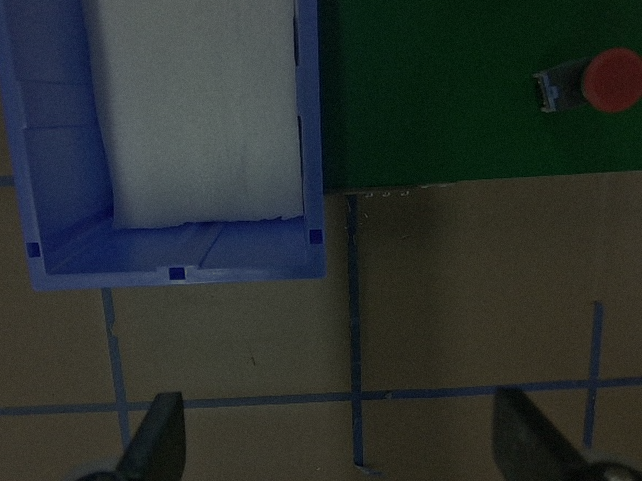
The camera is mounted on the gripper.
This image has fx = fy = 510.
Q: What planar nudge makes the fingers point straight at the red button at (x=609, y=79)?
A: 19.1 cm to the right, 13.0 cm up
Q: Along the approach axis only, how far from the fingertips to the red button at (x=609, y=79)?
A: 18.7 cm
